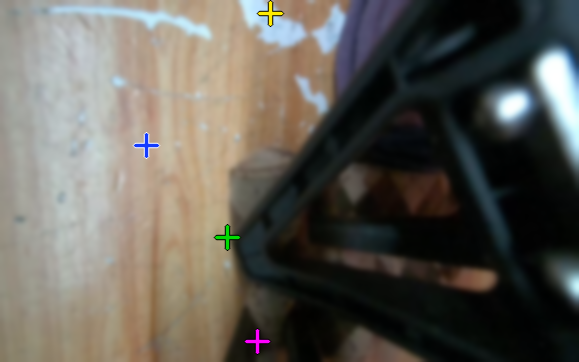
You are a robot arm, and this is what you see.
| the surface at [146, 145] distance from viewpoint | 8cm |
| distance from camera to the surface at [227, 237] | 10cm |
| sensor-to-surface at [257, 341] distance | 8cm |
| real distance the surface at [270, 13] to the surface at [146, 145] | 7cm |
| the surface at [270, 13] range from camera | 10cm |
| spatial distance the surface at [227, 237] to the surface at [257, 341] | 4cm |
